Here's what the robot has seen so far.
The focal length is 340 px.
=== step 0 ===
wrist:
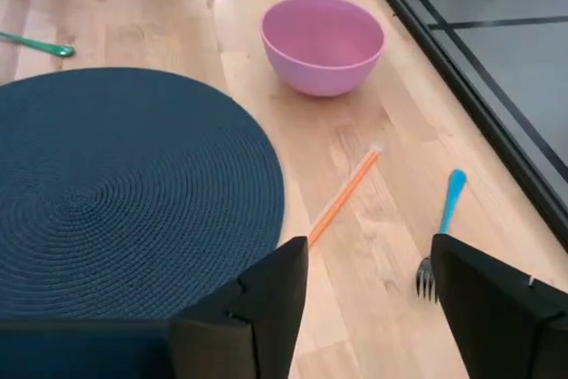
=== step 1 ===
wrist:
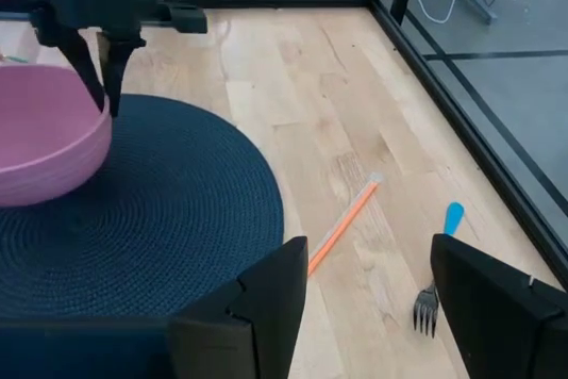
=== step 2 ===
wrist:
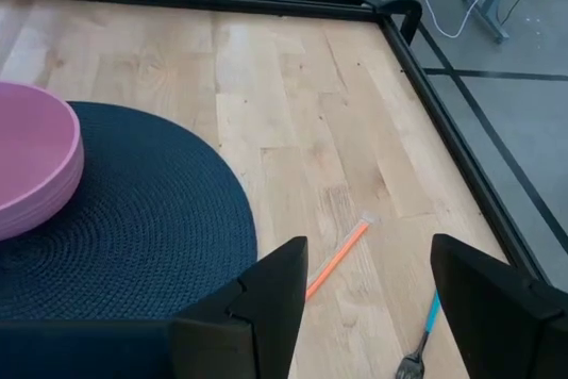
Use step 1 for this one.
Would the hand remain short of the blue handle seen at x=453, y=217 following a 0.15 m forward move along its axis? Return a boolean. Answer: True
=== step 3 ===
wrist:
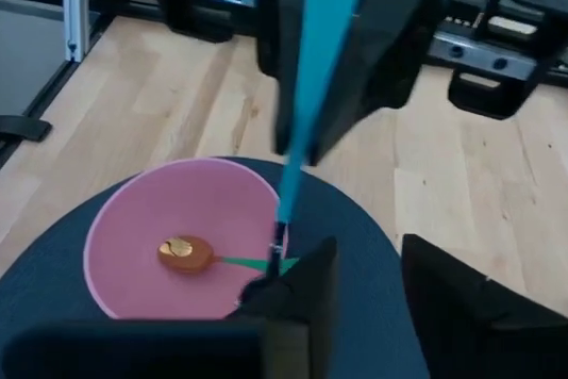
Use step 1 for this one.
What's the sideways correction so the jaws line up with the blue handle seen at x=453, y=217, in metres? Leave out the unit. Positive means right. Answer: 0.126
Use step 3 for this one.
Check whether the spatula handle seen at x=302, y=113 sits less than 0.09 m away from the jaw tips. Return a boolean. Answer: True
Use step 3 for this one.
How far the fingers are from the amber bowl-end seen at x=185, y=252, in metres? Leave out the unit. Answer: 0.255
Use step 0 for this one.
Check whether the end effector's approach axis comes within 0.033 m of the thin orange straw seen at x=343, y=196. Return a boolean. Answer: False
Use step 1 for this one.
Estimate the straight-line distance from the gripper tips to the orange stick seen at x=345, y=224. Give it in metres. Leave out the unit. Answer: 0.264
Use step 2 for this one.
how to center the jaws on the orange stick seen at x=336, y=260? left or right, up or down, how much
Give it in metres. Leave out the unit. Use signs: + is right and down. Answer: -0.010, 0.131
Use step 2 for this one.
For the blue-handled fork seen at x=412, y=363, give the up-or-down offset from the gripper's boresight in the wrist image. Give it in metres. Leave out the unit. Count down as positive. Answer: 0.192
